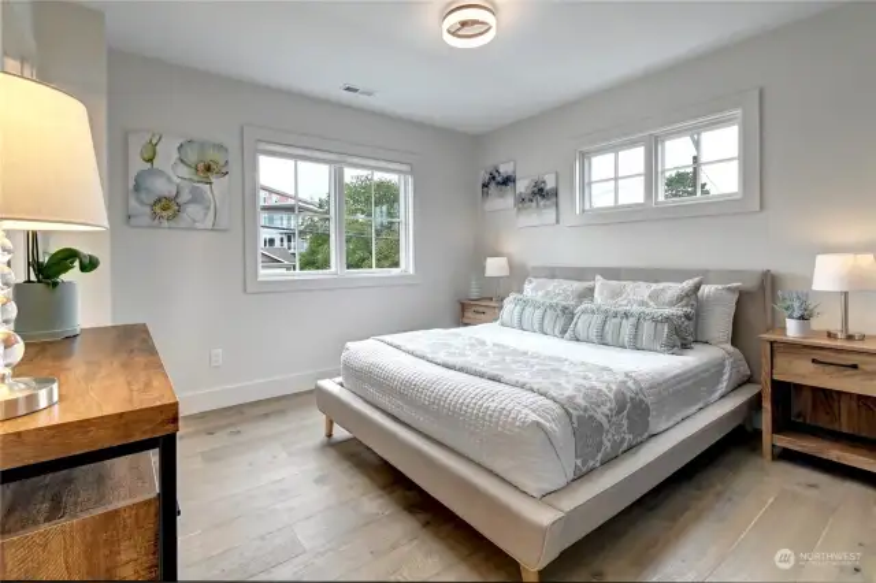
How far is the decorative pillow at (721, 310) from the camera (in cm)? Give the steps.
Edge pixels: (721, 283), (710, 344)
Physical size ≈ 38.0 cm
Size in pixels = √((721 − 710)² + (344 − 283)²) = 62 px
Focal length ≈ 430 px
Depth = focal length × physical size ÷ size in pixels = 430 × 38.0 ÷ 62 = 263.5 cm
